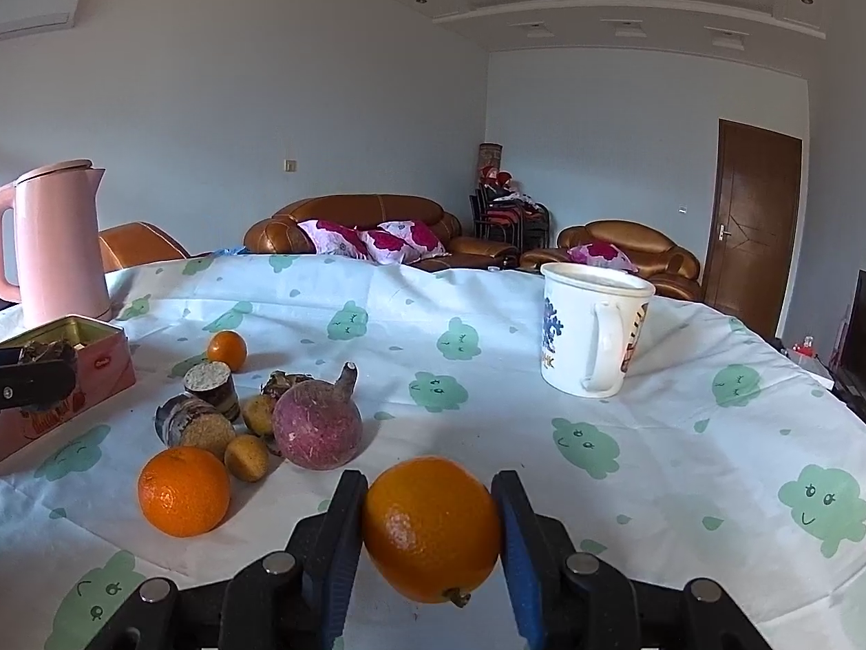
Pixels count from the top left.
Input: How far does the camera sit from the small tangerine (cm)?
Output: Roughly 32.7 cm
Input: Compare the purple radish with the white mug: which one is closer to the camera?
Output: The purple radish
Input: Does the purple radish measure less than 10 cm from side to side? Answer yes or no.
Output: Yes
